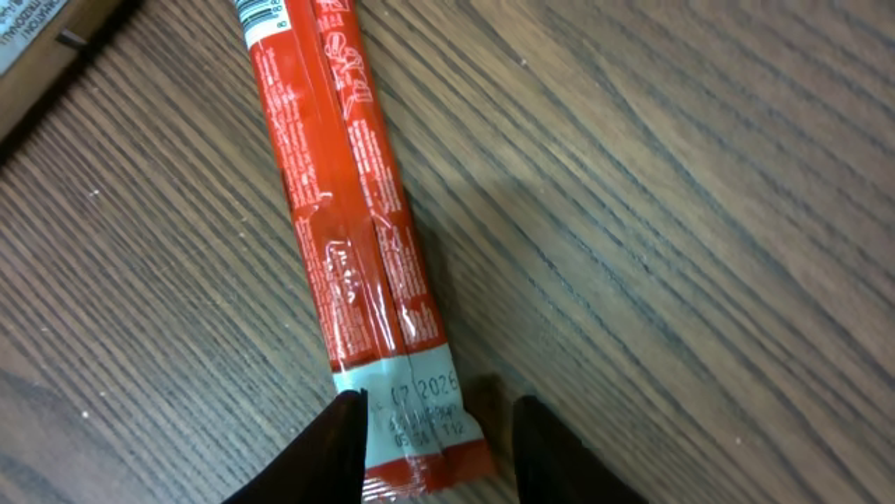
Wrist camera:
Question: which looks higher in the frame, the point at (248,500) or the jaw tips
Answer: the jaw tips

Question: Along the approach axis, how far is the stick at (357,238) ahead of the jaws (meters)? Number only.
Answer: 0.029

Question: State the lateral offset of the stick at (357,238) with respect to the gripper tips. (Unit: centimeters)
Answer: left: 2.1

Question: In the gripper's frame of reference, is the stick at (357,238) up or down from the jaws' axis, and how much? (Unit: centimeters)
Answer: up: 2.8

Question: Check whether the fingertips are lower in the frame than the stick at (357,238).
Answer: yes

